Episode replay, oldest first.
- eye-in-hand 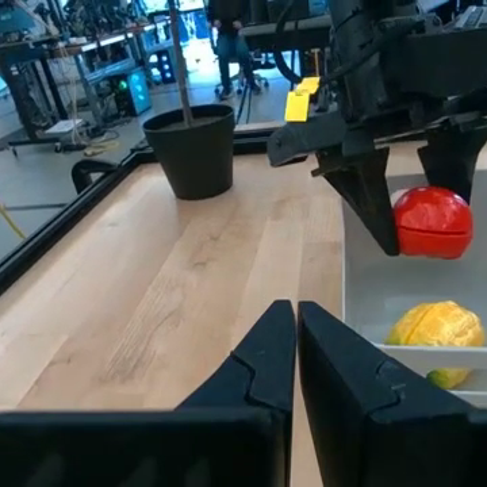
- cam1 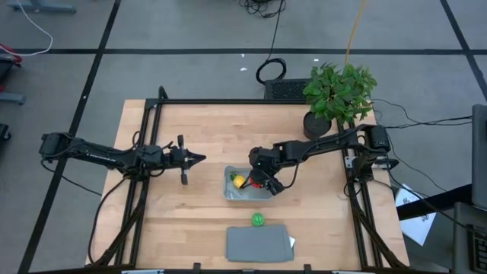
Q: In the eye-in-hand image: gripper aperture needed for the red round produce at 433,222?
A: 4.8 centimetres
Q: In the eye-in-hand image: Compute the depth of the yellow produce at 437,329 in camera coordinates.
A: 25.2 centimetres
